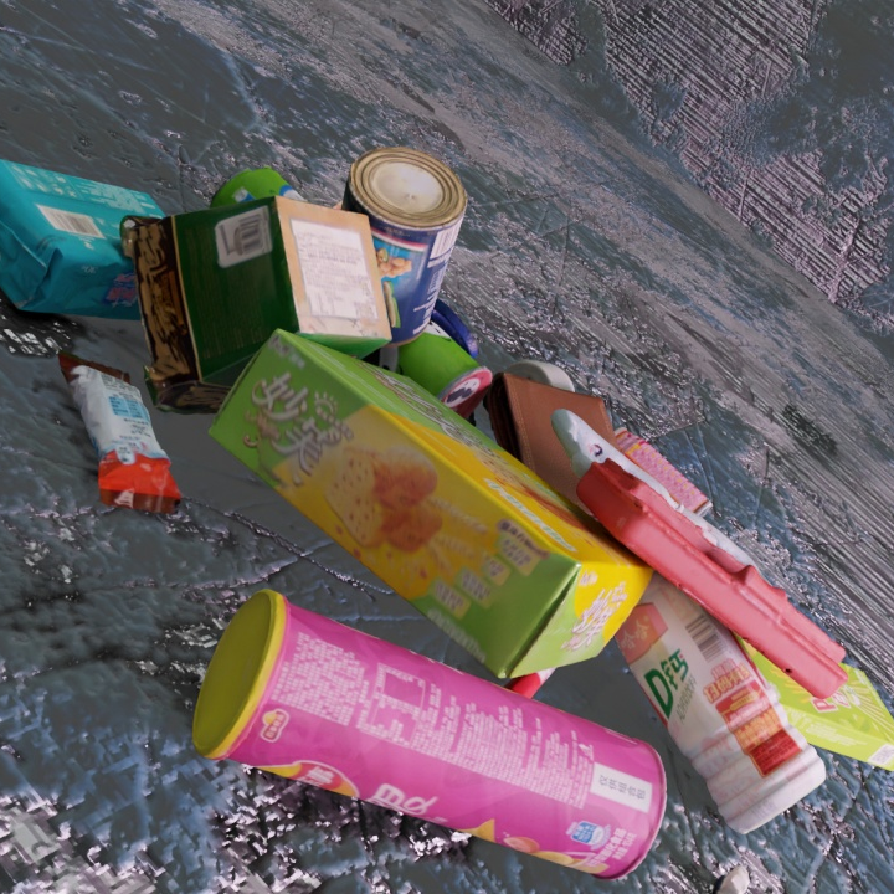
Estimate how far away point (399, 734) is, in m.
0.48
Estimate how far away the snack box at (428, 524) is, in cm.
62.2
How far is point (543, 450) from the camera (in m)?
0.81
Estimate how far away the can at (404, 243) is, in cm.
73.6
